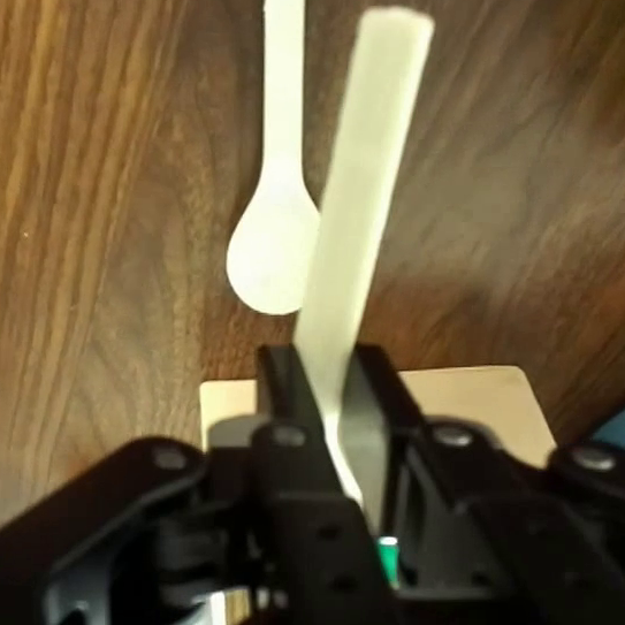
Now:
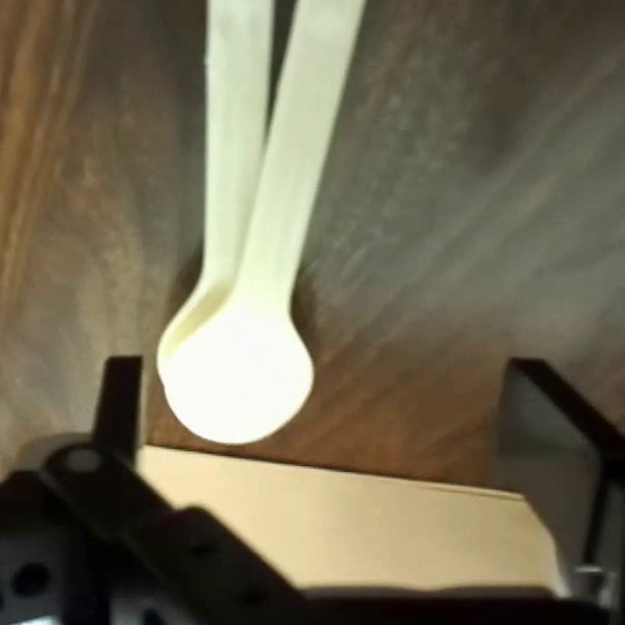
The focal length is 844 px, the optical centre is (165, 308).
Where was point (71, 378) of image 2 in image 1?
[155, 321]
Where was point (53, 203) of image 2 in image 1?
[150, 158]
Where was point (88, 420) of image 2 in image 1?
[165, 364]
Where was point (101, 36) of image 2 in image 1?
[190, 23]
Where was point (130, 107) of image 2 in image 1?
[207, 72]
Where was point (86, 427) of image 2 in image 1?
[163, 373]
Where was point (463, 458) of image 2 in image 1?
[453, 335]
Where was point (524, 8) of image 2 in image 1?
out of view
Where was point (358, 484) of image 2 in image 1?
hidden
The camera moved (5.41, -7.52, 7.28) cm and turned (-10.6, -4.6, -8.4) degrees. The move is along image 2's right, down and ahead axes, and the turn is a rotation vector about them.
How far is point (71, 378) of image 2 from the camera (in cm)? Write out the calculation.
Match in image 1: (155, 321)
Lens distortion: small
With the camera's turn undone = (155, 321) rotated by (10.6, 4.6, 8.4) degrees = (233, 167)
Parallax in y = 167 − 378 = -211 px
Pixels from centre = 167 − 308 = -141 px
Depth = (focal length × move down − pixels from centre × move ahead) / parallax = (844 × (-7.52) − (-141) × 7.28) / (-211) = (-6346.88 − (-1026.48)) / (-211) = -5320.4 / (-211) = 25.2 cm
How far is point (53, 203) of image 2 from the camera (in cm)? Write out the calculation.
Match in image 1: (150, 158)
Lens distortion: small
With the camera's turn undone = (150, 158) rotated by (10.6, 4.6, 8.4) degrees = (254, -6)
Parallax in y = -6 − 203 = -209 px
Pixels from centre = -6 − 308 = -314 px
Depth = (focal length × move down − pixels from centre × move ahead) / parallax = (844 × (-7.52) − (-314) × 7.28) / (-209) = (-6346.88 − (-2285.92)) / (-209) = -4060.96 / (-209) = 19.4 cm
